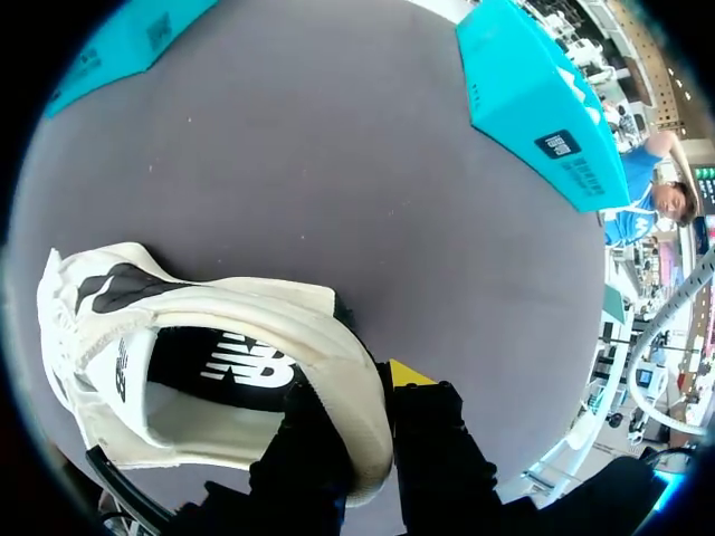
Prompt: Looking at this photo, what's the depth of the spot at (209, 418) in centimeters? Format: JSON
Response: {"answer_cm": 9.8}

Prompt: how far away is the spot at (378, 86) from the camera in this shot
(Unit: centimeters) Format: JSON
Response: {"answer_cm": 18.5}

Prompt: Tell me the distance between the camera and the spot at (335, 240). (Unit: centimeters) Format: JSON
Response: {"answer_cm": 17.5}

